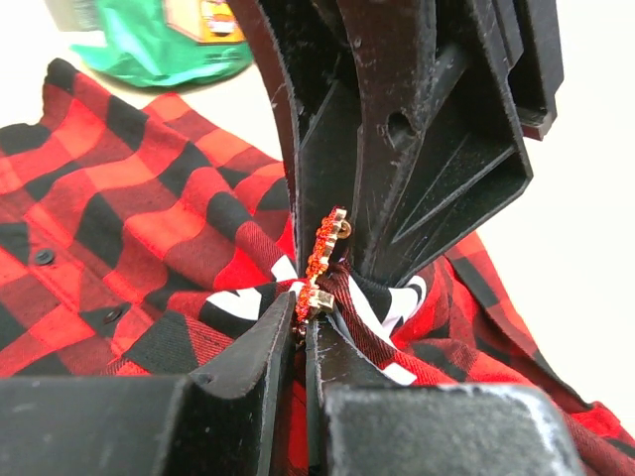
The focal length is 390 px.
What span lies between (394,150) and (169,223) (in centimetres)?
19.0

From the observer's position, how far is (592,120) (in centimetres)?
44.8

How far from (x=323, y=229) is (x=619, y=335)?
0.875 feet

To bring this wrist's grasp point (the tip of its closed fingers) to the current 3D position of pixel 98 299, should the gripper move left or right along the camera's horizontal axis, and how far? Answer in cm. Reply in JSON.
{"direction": "left", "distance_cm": 13.1}

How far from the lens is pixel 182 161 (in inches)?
10.75

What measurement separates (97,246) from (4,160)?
120mm

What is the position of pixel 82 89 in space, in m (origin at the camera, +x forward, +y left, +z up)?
(0.311, 0.196, 0.123)

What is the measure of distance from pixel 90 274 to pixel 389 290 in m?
0.203

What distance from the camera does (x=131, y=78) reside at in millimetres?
366

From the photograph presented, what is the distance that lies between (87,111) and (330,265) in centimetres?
29.0

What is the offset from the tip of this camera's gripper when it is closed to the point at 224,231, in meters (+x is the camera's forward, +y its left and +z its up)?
(0.083, 0.051, 0.030)

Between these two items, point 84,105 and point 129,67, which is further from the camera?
point 129,67

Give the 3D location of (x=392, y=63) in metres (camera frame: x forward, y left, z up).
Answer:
(0.079, -0.014, 0.036)

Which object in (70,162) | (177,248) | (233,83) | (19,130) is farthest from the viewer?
(233,83)

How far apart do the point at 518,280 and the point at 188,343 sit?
9.97 inches

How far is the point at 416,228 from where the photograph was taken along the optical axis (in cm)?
12.2

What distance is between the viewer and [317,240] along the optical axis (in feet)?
0.440

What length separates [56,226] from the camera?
0.257 meters

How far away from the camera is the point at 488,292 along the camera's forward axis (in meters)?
0.251

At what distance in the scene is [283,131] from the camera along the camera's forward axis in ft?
0.422

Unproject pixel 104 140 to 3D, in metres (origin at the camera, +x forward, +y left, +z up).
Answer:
(0.297, 0.170, 0.078)

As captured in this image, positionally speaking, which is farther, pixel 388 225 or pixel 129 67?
pixel 129 67

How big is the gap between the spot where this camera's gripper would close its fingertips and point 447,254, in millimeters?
144

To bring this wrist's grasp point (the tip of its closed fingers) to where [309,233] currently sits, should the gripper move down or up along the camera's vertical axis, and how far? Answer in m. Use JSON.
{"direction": "up", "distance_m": 0.027}

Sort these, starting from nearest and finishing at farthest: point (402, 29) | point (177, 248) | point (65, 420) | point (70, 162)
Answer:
point (65, 420), point (402, 29), point (177, 248), point (70, 162)

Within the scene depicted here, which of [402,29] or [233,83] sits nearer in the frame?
[402,29]

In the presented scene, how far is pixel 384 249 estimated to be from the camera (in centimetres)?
12.1
